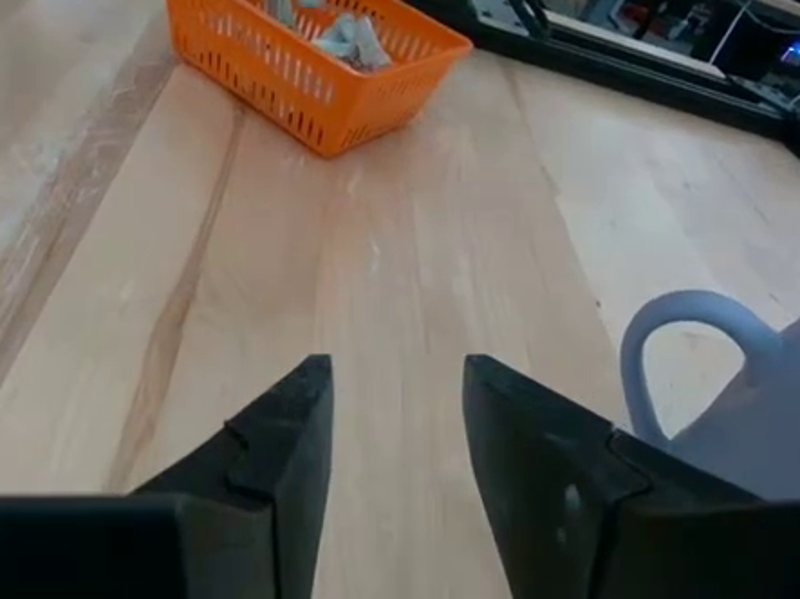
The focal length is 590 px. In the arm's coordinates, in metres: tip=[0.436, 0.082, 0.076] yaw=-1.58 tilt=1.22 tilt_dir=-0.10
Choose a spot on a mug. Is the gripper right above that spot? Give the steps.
Mug: pixel (799, 435)
Where the gripper would land: (302, 559)
Gap right in the picture: about 0.103 m
Gap up in the picture: about 0.009 m
Picture right, in the arm's axes = (cos(yaw), sin(yaw)) = (cos(-1.58), sin(-1.58)) = (-0.009, -1.000)
Picture up, in the arm's axes = (-sin(yaw), cos(yaw)) = (1.000, -0.009)
Move = gap right * picture right + gap up * picture up = 0.103 * (-0.009, -1.000) + 0.009 * (1.000, -0.009) = (0.008, -0.103) m
Target = tip + move = (0.436, 0.082) + (0.008, -0.103) = (0.444, -0.021) m
Distance to move = sqrt(0.008^2 + (-0.103)^2) = 0.103 m
Lined up (within 0.02 m)? 0.103 >= 0.02, so no
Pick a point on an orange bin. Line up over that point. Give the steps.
Orange bin: pixel (338, 105)
Where the gripper would land: (302, 559)
Gap right in the picture: about -0.002 m
Gap up in the picture: about 0.196 m
Picture right, in the arm's axes = (cos(yaw), sin(yaw)) = (cos(-1.58), sin(-1.58)) = (-0.009, -1.000)
Picture up, in the arm's axes = (-sin(yaw), cos(yaw)) = (1.000, -0.009)
Move = gap right * picture right + gap up * picture up = -0.002 * (-0.009, -1.000) + 0.196 * (1.000, -0.009) = (0.196, 0.000) m
Target = tip + move = (0.436, 0.082) + (0.196, 0.000) = (0.632, 0.082) m
Distance to move = sqrt(0.196^2 + 0.000^2) = 0.196 m
Lined up before moving (within 0.02 m)? 0.196 >= 0.02, so no
